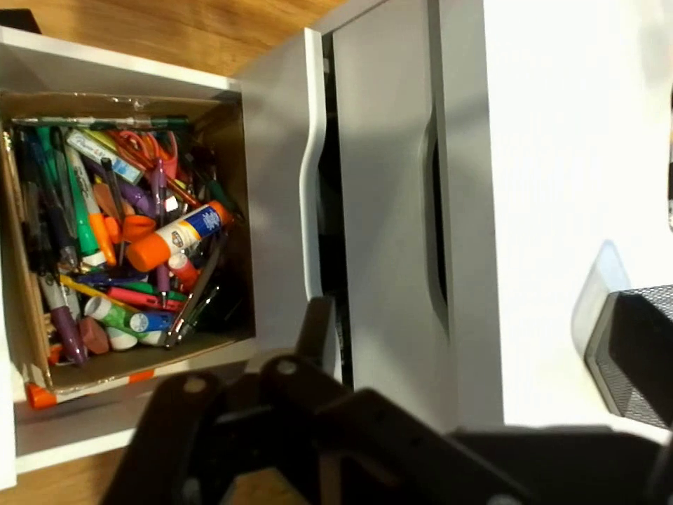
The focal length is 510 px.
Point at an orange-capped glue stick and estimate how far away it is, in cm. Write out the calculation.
Location: (150, 251)
Edges: (130, 262), (226, 211)
Size in the image = sqrt((226 - 130)^2 + (262 - 211)^2) = 109 px
Real size ≈ 10.0 cm
Depth = focal length * real size / size in the image = 510 * 10.0 / 109 = 46.8 cm
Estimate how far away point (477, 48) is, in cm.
29.8
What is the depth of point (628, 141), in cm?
43.2
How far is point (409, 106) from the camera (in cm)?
35.5
